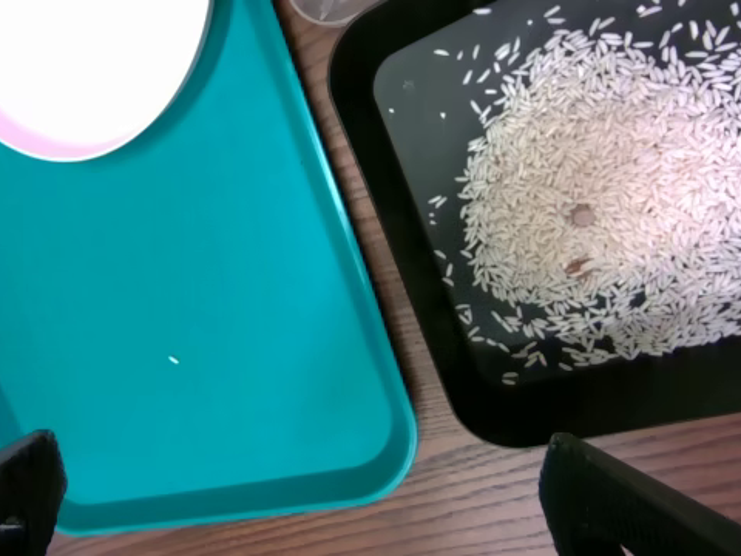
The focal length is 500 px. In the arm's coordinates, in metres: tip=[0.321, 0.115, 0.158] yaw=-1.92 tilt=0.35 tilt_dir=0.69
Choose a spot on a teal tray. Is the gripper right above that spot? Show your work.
Teal tray: at (130, 260)
Where the gripper would land: (399, 274)
Offset right in the picture ≈ -0.160 m
Offset up in the picture ≈ -0.008 m, after correcting for the viewing angle (in raw pixels, the point is above the landing spot)
Picture right, in the arm's axes = (cos(yaw), sin(yaw)) = (cos(-1.92), sin(-1.92)) = (-0.342, -0.940)
Picture up, in the arm's axes = (-sin(yaw), cos(yaw)) = (0.940, -0.342)
Move = offset right × picture right + offset up × picture up = -0.160 × (-0.342, -0.940) + (-0.008) × (0.940, -0.342) = (0.047, 0.153) m
Goal = tip + move = (0.321, 0.115) + (0.047, 0.153) = (0.368, 0.268) m
Distance to move = √(0.047² + 0.153²) = 0.160 m
Lined up (within 0.02 m)? 0.160 ≥ 0.02, so no
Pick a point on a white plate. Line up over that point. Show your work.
White plate: at (65, 70)
Where the gripper would land: (399, 274)
Offset right in the picture ≈ -0.189 m
Offset up in the picture ≈ 0.098 m
Picture right, in the arm's axes = (cos(yaw), sin(yaw)) = (cos(-1.92), sin(-1.92)) = (-0.342, -0.940)
Picture up, in the arm's axes = (-sin(yaw), cos(yaw)) = (0.940, -0.342)
Move = offset right × picture right + offset up × picture up = -0.189 × (-0.342, -0.940) + 0.098 × (0.940, -0.342) = (0.157, 0.144) m
Goal = tip + move = (0.321, 0.115) + (0.157, 0.144) = (0.478, 0.259) m
Distance to move = √(0.157² + 0.144²) = 0.213 m
Lined up before moving (within 0.02 m)? 0.213 ≥ 0.02, so no
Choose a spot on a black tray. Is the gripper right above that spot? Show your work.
Black tray: at (730, 377)
Where the gripper would land: (399, 274)
Offset right in the picture ≈ 0.132 m
Offset up in the picture ≈ -0.031 m
Picture right, in the arm's axes = (cos(yaw), sin(yaw)) = (cos(-1.92), sin(-1.92)) = (-0.342, -0.940)
Picture up, in the arm's axes = (-sin(yaw), cos(yaw)) = (0.940, -0.342)
Move = offset right × picture right + offset up × picture up = 0.132 × (-0.342, -0.940) + (-0.031) × (0.940, -0.342) = (-0.074, -0.113) m
Goal = tip + move = (0.321, 0.115) + (-0.074, -0.113) = (0.247, 0.002) m
Distance to move = √((-0.074)² + (-0.113)²) = 0.135 m
Lined up (within 0.02 m)? 0.135 ≥ 0.02, so no
